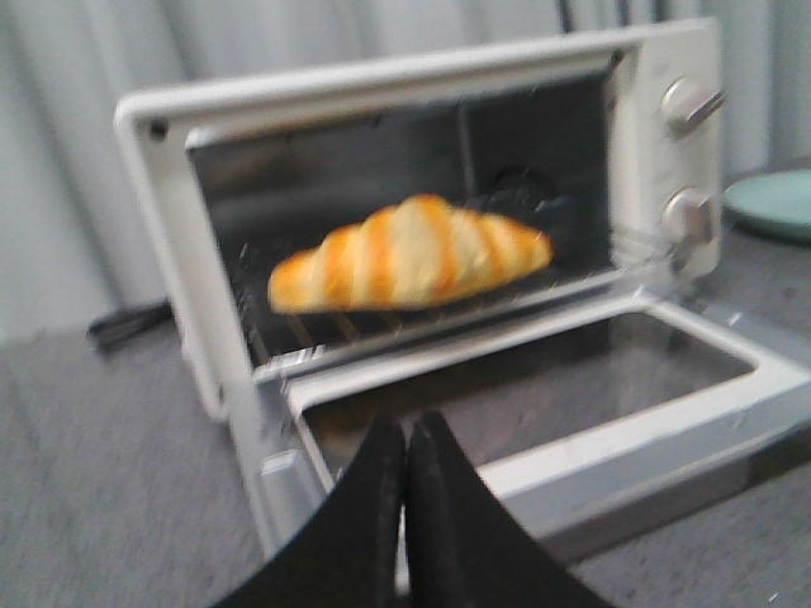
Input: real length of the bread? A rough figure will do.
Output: about 6 inches
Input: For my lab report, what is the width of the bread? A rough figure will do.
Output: about 2 inches
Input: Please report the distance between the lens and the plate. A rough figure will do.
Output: about 24 inches
